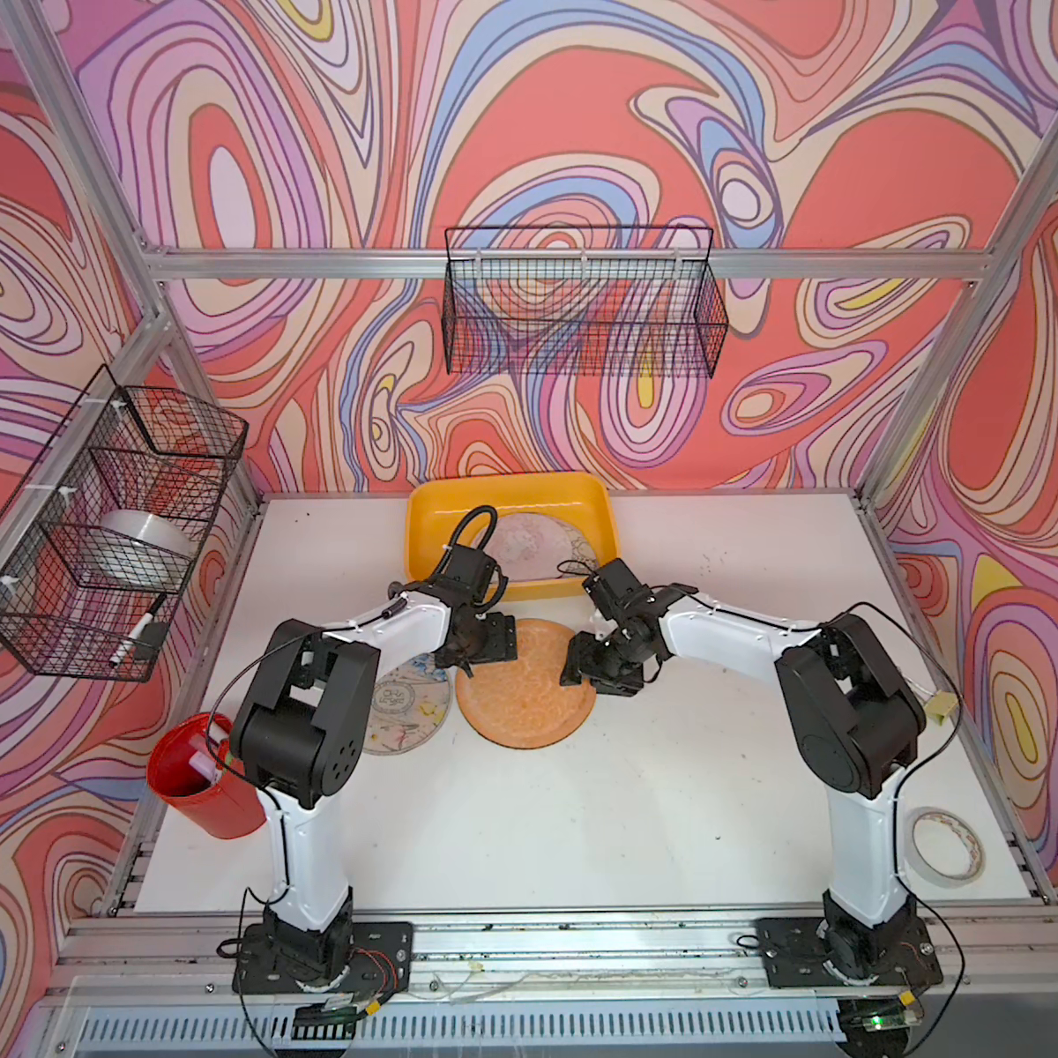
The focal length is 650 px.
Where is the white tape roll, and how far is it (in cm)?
(945, 849), 82.3 cm
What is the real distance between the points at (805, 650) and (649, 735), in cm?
41.0
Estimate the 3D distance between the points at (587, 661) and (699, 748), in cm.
21.2
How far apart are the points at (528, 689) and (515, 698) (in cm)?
2.5
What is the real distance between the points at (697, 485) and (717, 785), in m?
0.589
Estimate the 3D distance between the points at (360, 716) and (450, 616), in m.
0.203
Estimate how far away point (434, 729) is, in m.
0.930
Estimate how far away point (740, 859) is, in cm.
82.7
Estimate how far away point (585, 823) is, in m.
0.849
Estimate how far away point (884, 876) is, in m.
0.610
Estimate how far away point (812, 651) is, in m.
0.566
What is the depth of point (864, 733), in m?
0.530
